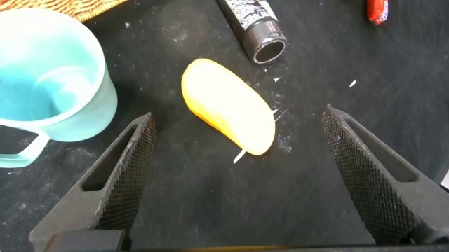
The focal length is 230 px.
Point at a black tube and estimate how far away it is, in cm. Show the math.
Pixel: (254, 28)
Endpoints: (236, 35), (274, 14)
Apparent size = √((274 − 236)² + (35 − 14)²) = 43 px
Actual size ≈ 5.1 cm
Depth = focal length × actual size / apparent size = 230 × 5.1 / 43 = 27.3 cm
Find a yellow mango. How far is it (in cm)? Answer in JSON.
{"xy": [228, 115], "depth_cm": 22.3}
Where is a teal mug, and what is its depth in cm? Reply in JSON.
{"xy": [48, 83], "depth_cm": 21.0}
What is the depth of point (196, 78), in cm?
22.5
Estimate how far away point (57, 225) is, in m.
0.062
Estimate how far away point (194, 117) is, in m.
0.258
